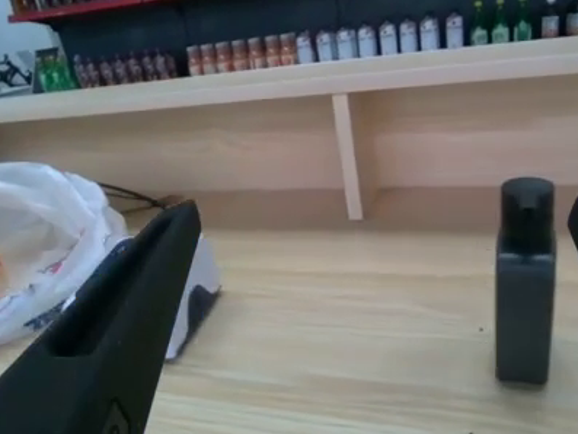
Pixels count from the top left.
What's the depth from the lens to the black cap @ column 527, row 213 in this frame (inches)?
10.3 in
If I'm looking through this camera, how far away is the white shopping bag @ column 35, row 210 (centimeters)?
65.3 cm
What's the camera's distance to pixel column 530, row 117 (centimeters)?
52.8 cm
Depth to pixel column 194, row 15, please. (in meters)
2.316 m
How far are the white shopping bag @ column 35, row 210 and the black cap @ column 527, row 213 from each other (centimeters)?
59.8 cm
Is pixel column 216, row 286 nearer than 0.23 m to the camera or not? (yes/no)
no
